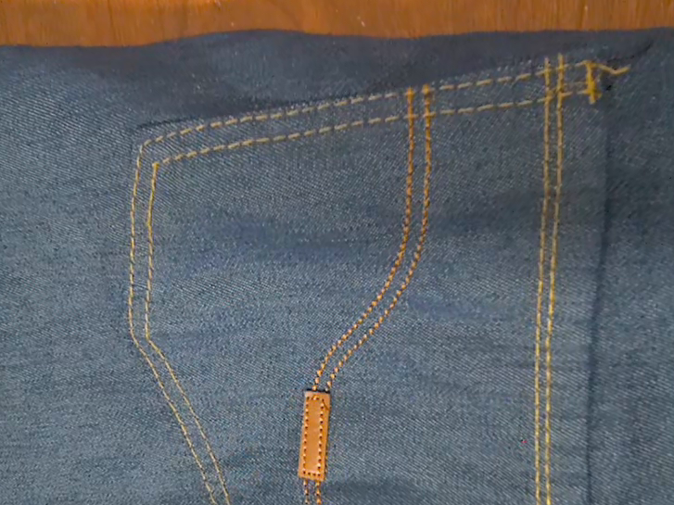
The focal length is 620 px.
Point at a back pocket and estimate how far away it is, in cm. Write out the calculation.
Position in the image: (364, 246)
Endpoints: (128, 318), (588, 342)
Span in pixels = sqrt((588 - 128)^2 + (342 - 318)^2) = 461 px
Real span: about 14.7 cm
Distance = focal length * real span / span in pixels = 620 * 14.7 / 461 = 19.8 cm
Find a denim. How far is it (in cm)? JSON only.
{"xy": [0, 287], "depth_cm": 23.3}
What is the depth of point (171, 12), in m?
0.228
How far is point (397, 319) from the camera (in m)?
0.191
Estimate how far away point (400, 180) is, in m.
0.173
